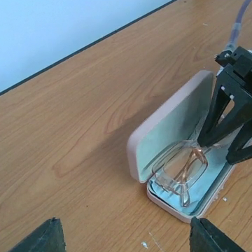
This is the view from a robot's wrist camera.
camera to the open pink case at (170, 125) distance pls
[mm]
The open pink case at (170, 125) has a depth from the camera of 306 mm.
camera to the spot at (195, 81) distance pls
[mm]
The spot at (195, 81) has a depth from the camera of 328 mm.
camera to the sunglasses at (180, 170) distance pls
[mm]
The sunglasses at (180, 170) has a depth from the camera of 330 mm.
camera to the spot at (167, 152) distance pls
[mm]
The spot at (167, 152) has a depth from the camera of 324 mm.
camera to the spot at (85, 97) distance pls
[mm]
The spot at (85, 97) has a depth from the camera of 449 mm.
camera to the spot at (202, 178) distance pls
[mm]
The spot at (202, 178) has a depth from the camera of 325 mm.
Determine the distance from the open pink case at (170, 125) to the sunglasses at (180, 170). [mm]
The 3D distance between the open pink case at (170, 125) and the sunglasses at (180, 170) comes to 62 mm.
